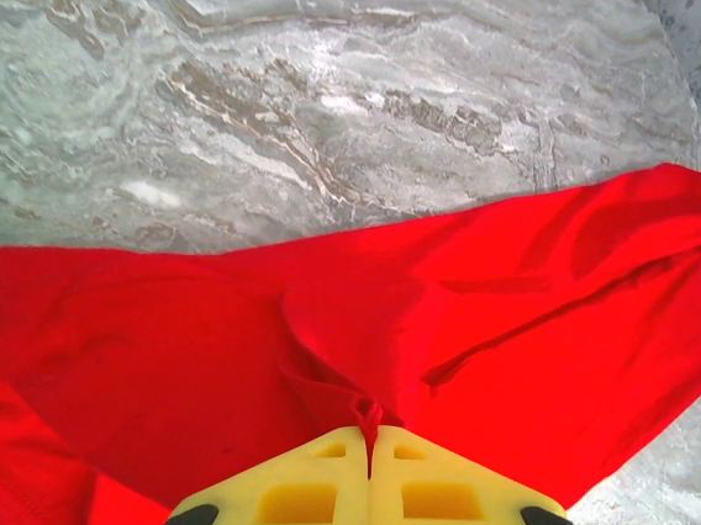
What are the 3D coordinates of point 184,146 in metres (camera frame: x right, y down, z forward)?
(-0.103, -0.072, 0.304)

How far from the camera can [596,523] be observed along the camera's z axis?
1.175ft

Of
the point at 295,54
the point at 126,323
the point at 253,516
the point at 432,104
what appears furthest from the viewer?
the point at 432,104

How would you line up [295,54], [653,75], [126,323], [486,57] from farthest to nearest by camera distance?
[653,75] > [486,57] > [295,54] > [126,323]

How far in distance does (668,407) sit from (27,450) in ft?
1.57

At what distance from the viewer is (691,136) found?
0.58m

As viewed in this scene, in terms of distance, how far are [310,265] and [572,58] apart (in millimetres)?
402

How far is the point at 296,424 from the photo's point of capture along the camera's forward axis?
26.6 cm

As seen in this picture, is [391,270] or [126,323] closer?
[126,323]

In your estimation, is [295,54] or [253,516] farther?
[295,54]

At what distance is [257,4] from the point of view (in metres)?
0.36

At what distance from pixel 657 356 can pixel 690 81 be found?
1.526 feet

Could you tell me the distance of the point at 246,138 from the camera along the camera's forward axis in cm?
32.4

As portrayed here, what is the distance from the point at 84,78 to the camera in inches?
11.41

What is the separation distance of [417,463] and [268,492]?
0.02 m

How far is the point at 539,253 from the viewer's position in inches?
15.55

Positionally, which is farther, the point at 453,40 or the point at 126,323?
the point at 453,40

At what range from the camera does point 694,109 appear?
0.61 meters

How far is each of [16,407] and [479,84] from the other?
41.6 centimetres

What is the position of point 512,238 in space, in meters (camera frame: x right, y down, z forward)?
(0.132, -0.019, 0.390)

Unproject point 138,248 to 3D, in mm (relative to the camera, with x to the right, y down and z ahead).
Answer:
(-119, -8, 275)

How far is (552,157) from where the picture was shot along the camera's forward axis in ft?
1.50

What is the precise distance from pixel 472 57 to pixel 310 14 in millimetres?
158
